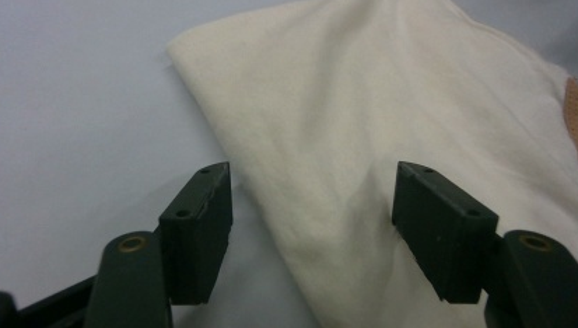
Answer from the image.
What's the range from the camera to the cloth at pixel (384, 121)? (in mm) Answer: Around 111 millimetres.
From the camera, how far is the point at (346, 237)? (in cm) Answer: It's about 8.4 centimetres away.
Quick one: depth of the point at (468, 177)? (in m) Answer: Estimated at 0.102 metres.
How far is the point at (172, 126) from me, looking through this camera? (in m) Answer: Approximately 0.120 metres.
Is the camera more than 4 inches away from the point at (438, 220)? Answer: no
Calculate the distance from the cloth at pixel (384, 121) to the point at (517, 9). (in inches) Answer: I get 6.3 inches.
